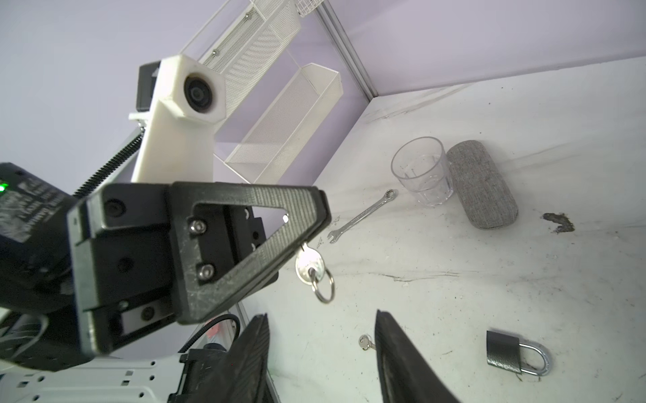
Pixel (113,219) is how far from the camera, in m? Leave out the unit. 0.095
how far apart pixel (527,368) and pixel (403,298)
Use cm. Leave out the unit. 14.5
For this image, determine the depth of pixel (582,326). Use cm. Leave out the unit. 22.6
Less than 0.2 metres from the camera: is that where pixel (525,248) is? no
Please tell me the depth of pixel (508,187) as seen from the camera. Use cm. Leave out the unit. 33.9
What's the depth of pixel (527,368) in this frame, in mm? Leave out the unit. 228
